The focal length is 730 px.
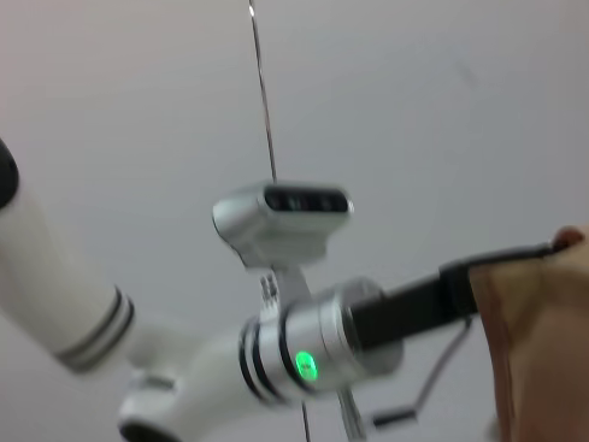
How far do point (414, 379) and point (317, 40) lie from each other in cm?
40.5

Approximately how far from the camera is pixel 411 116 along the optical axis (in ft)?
2.736

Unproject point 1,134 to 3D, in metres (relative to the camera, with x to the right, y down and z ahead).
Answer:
(-0.309, -0.091, 0.797)

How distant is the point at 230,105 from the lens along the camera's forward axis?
0.817 metres

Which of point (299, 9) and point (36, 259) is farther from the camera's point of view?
point (299, 9)

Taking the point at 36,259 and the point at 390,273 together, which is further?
the point at 390,273

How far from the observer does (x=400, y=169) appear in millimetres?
832

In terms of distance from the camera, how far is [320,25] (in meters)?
0.828

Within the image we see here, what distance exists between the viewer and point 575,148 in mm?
847

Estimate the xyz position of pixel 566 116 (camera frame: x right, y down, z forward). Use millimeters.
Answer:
(317, -122, 848)

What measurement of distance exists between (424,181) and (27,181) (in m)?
0.435

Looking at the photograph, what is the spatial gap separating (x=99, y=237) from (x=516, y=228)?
1.543ft

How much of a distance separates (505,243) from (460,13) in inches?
10.60

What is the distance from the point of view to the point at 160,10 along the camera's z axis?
2.672ft

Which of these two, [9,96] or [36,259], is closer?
[36,259]

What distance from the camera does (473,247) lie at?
2.745 feet

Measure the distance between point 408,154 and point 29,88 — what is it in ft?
1.373

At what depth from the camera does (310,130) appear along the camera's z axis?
0.824 meters

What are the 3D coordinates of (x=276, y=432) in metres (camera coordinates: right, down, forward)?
(-0.020, 0.240, 0.821)

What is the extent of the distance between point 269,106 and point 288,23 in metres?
0.095

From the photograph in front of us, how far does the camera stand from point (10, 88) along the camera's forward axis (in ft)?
2.619
